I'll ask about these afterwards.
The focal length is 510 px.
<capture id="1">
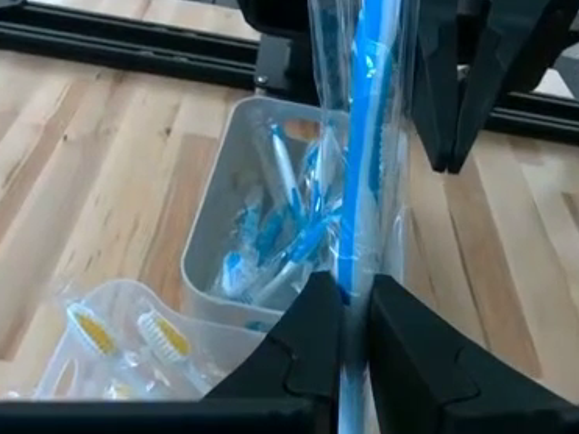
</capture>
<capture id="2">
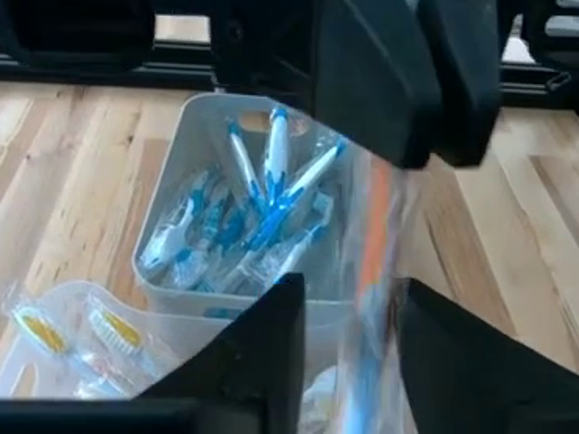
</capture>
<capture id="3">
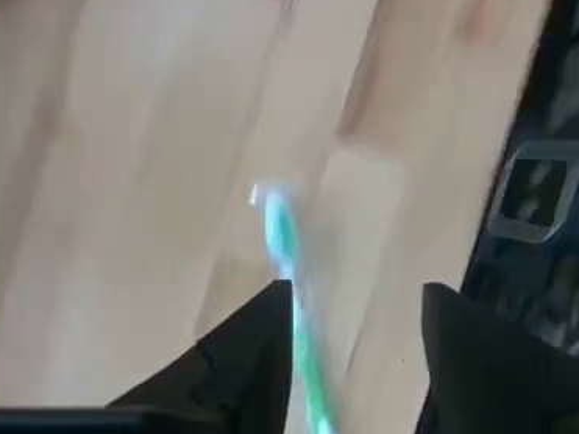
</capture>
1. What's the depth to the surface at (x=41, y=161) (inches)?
about 8.8 inches
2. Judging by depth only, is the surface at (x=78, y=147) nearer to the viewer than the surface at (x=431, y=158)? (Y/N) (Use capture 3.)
Y
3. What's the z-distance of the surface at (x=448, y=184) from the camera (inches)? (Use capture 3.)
about 10.9 inches
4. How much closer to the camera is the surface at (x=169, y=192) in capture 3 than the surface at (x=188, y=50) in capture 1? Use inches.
13.3 inches
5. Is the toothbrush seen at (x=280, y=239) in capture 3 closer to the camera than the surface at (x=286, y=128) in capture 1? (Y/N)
Y
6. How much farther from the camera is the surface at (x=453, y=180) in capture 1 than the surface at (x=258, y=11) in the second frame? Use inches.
15.3 inches
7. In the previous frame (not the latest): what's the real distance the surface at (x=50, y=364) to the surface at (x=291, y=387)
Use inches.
about 7.8 inches
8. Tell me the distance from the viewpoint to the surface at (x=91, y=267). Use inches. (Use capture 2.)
about 15.1 inches
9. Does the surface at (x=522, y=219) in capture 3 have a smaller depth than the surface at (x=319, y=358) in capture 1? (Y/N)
N
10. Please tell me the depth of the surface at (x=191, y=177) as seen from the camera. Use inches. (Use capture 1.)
about 17.7 inches
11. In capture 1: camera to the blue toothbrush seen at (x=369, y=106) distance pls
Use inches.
about 3.9 inches
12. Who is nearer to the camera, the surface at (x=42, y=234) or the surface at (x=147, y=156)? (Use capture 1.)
the surface at (x=42, y=234)
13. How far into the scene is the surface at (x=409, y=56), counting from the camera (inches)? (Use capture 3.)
about 10.4 inches
